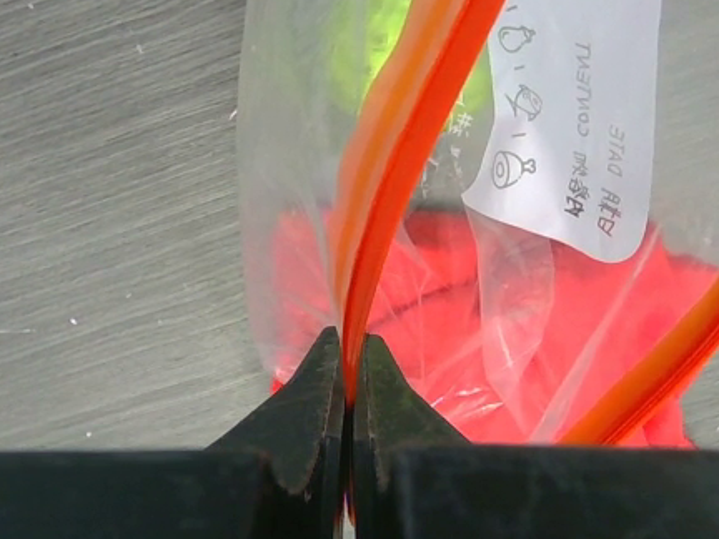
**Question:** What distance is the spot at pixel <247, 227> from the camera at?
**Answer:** 353 mm

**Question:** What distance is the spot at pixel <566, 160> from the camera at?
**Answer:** 337 mm

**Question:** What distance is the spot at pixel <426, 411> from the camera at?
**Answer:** 96 mm

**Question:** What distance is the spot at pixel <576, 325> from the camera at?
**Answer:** 350 mm

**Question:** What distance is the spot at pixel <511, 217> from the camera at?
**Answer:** 336 mm

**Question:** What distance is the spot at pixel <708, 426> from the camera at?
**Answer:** 392 mm

